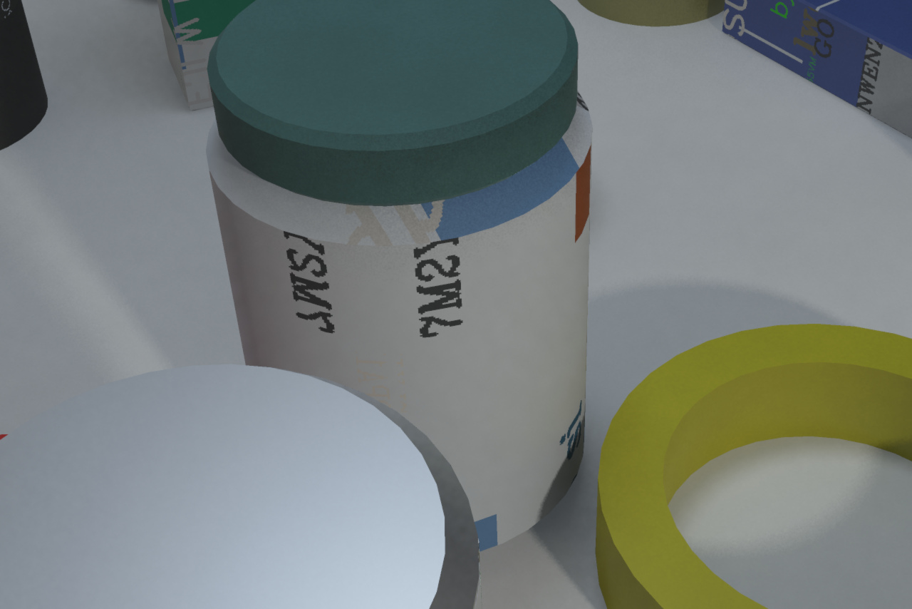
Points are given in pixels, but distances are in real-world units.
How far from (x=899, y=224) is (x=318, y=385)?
25.3 centimetres

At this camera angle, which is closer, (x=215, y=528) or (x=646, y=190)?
(x=215, y=528)

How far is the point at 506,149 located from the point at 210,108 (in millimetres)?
238

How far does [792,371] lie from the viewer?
317mm

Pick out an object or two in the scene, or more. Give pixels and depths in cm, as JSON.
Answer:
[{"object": "jar", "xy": [417, 223], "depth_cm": 24.4}]

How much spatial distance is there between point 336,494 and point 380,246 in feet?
0.255

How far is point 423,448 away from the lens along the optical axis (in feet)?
0.594

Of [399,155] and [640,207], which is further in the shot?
[640,207]

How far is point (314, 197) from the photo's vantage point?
24.5 cm

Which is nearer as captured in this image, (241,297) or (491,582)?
(241,297)

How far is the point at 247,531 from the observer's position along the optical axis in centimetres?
17.0

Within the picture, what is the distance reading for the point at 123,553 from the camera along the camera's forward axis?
0.550 ft

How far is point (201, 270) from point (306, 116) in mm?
159

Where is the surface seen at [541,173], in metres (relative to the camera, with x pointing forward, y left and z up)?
(0.253, -0.016, 0.024)

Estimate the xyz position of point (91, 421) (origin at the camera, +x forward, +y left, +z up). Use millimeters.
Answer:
(186, 49, -16)

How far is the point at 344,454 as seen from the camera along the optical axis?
0.179 meters

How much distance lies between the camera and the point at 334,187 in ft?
0.789

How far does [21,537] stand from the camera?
17.0cm
